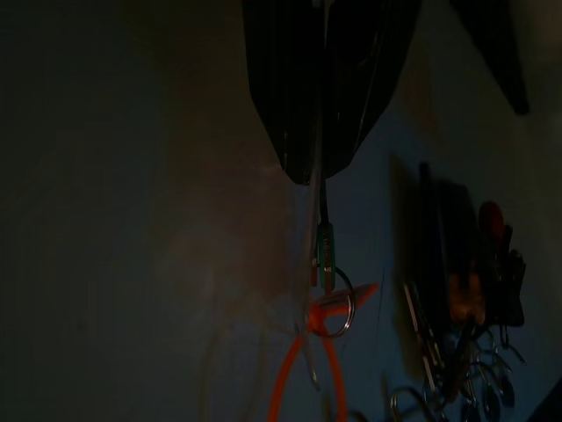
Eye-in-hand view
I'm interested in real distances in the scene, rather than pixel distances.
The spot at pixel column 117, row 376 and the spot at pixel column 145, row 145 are 60 mm apart.
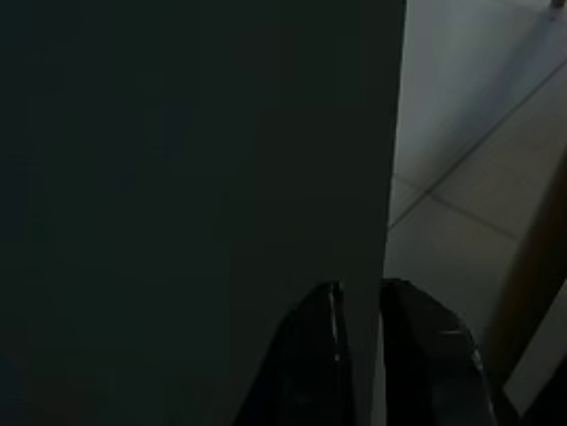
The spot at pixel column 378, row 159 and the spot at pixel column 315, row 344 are 339 mm apart.
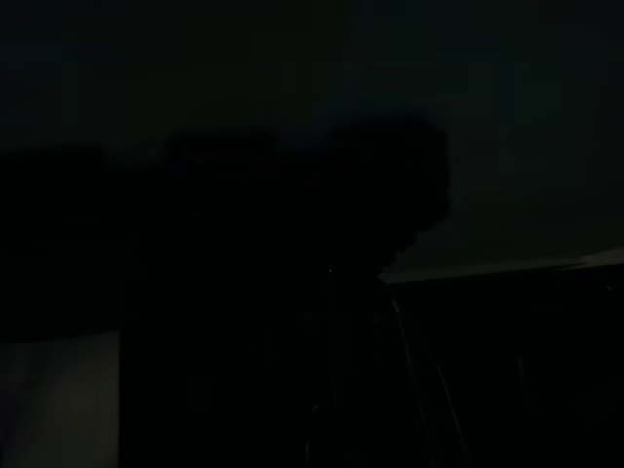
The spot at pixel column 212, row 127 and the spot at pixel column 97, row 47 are 30 mm apart.
